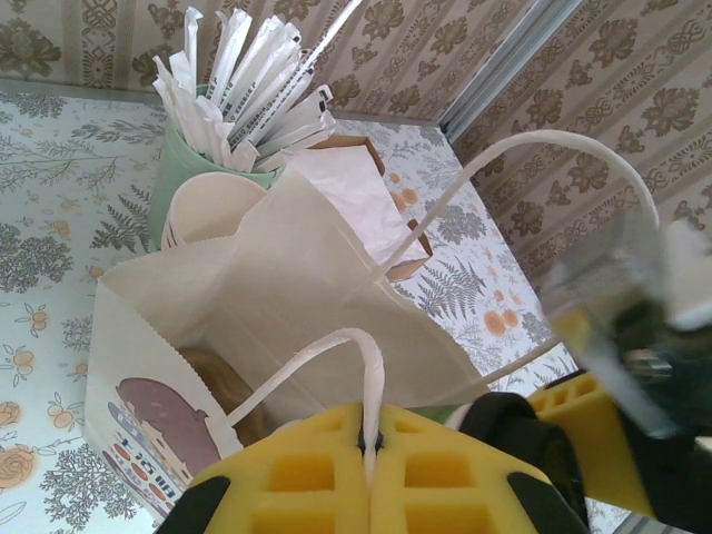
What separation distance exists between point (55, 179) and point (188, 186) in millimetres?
212

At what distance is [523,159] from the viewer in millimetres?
803

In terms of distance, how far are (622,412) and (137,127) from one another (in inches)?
21.97

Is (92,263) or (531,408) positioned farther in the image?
(92,263)

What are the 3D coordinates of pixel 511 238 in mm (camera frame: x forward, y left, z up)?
(847, -296, 57)

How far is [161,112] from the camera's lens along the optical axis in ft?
1.788

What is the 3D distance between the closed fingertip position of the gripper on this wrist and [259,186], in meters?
0.289

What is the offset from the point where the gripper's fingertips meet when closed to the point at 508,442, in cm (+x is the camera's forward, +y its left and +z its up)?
(4.4, -4.6, -2.2)

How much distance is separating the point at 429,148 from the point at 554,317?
2.459 feet

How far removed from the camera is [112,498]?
0.335m

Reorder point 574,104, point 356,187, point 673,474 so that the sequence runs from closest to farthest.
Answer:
point 673,474, point 356,187, point 574,104

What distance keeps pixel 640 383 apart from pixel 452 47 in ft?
2.506

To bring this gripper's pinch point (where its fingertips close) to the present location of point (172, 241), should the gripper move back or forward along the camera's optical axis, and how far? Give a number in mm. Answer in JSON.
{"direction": "forward", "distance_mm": 216}

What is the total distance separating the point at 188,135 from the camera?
32.9 cm

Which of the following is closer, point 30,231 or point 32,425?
point 32,425

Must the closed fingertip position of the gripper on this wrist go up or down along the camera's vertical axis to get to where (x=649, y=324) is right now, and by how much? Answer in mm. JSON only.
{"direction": "up", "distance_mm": 24}

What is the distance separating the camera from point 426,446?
0.237ft

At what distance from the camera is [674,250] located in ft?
0.310

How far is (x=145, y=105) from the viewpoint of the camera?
53.9 centimetres

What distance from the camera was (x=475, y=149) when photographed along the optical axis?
2.911 feet

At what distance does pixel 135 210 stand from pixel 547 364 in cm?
60.6

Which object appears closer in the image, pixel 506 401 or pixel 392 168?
pixel 506 401

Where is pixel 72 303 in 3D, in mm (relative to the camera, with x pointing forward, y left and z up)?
(389, 260, -32)

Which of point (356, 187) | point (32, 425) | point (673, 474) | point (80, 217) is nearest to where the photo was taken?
point (673, 474)

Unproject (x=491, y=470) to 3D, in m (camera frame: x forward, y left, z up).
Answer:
(0.065, -0.020, -0.030)

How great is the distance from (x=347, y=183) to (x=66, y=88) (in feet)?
1.156

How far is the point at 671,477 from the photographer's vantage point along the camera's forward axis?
0.142 m
